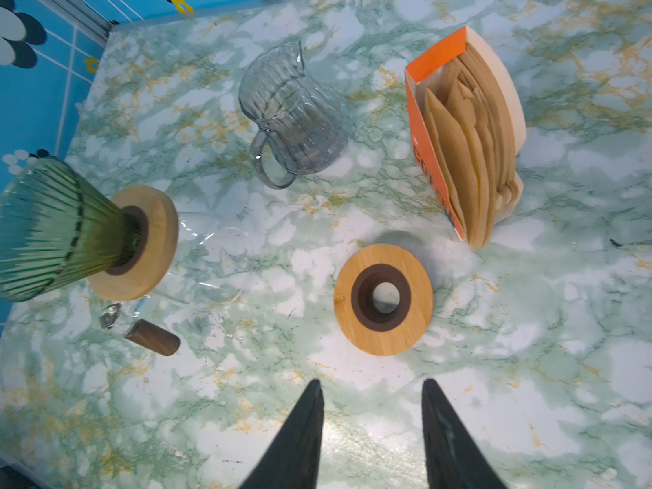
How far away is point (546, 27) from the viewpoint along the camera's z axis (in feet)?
0.830

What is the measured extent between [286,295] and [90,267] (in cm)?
16.9

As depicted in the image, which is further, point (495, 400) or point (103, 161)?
point (103, 161)

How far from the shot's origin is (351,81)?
353 millimetres

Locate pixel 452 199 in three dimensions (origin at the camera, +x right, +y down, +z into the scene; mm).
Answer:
(107, -35, 213)

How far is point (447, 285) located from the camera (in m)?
0.257

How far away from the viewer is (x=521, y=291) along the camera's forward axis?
8.93 inches

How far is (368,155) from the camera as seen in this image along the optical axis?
1.059 feet

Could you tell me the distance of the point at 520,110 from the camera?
0.174 m

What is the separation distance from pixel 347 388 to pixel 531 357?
0.177 metres

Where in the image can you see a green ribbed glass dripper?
[51,228]

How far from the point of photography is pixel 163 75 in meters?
0.531

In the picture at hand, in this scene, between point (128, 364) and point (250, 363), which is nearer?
point (250, 363)

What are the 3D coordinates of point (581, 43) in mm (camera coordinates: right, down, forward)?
(262, -196, 235)

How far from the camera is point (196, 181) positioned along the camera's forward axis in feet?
1.457

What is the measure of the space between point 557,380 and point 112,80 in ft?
2.701

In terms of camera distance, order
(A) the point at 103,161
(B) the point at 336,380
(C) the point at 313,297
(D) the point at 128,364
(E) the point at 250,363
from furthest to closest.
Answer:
(A) the point at 103,161, (D) the point at 128,364, (E) the point at 250,363, (C) the point at 313,297, (B) the point at 336,380

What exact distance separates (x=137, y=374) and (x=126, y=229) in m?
0.252
